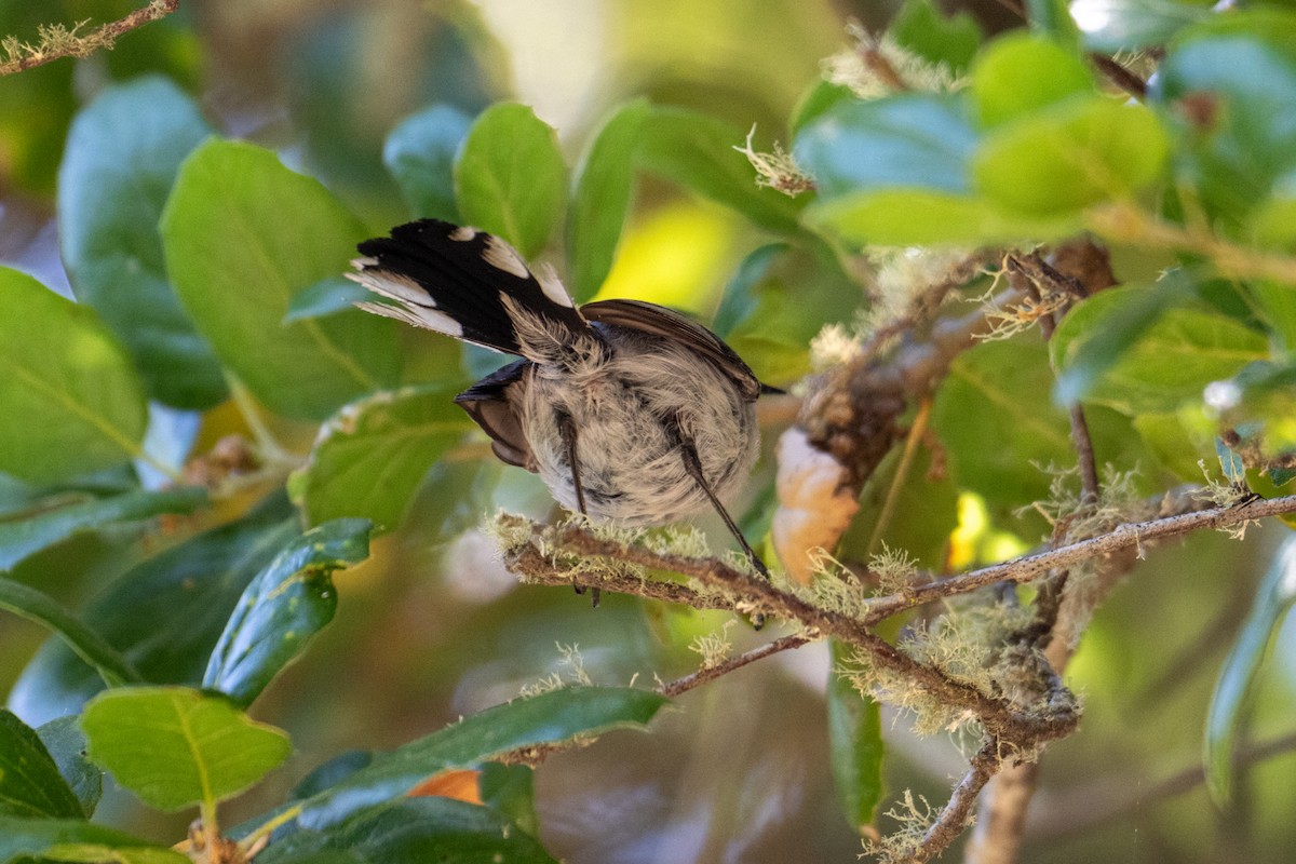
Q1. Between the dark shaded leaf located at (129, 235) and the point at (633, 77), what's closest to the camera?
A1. dark shaded leaf located at (129, 235)

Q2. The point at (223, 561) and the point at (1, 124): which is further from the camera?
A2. point at (1, 124)

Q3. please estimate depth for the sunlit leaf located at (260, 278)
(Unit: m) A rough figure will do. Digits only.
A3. 0.31

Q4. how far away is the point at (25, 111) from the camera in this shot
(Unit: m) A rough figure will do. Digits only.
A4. 0.40

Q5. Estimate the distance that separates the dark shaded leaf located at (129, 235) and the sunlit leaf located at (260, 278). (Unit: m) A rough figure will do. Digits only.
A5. 0.04

